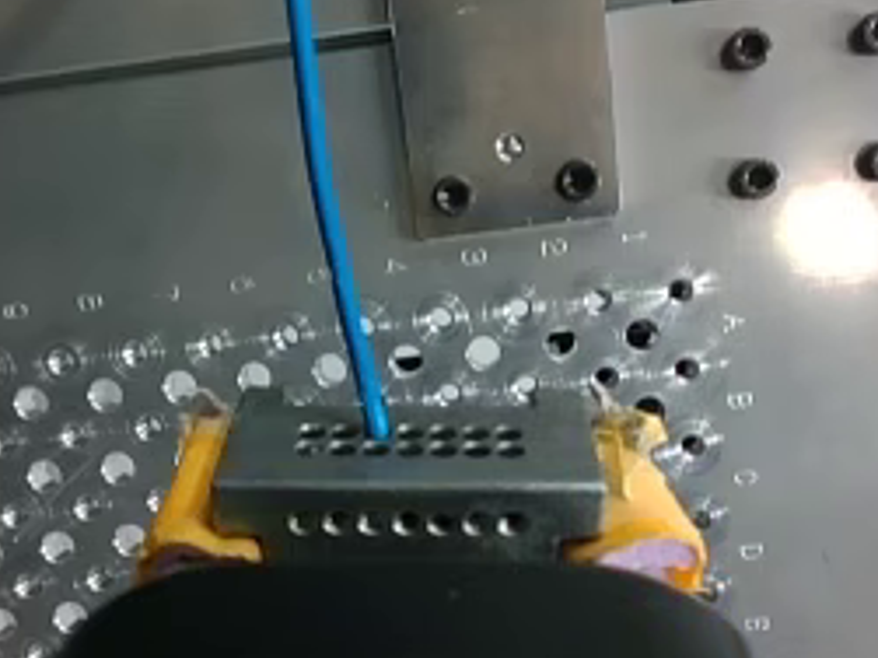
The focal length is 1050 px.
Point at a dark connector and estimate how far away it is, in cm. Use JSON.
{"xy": [404, 456], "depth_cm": 11.8}
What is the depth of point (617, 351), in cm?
28.9
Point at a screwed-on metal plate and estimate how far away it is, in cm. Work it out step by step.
Position in the image: (508, 78)
Edges: (396, 100), (611, 75)
Span in the image = √((611 − 396)² + (100 − 75)²) = 216 px
Physical span ≈ 5.6 cm
Distance = focal length × physical span / span in the image = 1050 × 5.6 / 216 = 27.2 cm
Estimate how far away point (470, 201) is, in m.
0.278
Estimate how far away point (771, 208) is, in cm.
28.0
